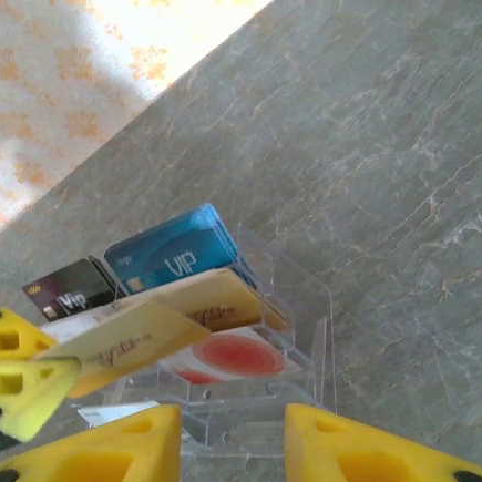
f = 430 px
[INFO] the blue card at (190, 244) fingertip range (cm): 15
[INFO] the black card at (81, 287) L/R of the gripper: left
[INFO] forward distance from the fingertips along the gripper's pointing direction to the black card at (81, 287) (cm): 19
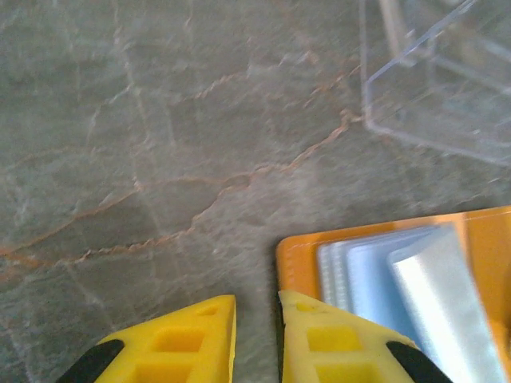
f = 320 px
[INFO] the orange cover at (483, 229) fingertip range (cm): 13
